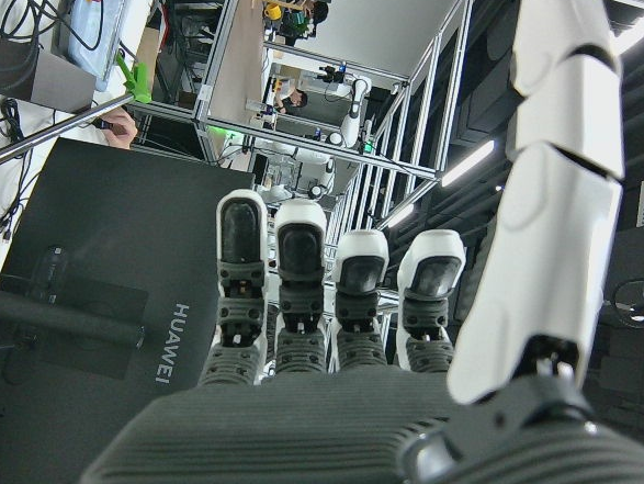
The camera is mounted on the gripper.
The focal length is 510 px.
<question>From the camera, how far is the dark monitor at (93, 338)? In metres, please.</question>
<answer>0.621 m</answer>
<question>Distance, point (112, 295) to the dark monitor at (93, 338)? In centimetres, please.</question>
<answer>9.2 cm</answer>
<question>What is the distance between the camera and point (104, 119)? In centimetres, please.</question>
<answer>116.8 cm</answer>
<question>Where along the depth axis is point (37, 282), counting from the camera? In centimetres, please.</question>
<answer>69.9 cm</answer>
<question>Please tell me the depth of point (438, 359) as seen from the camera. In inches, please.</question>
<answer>7.1 in</answer>
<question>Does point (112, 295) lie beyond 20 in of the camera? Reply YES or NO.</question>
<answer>YES</answer>
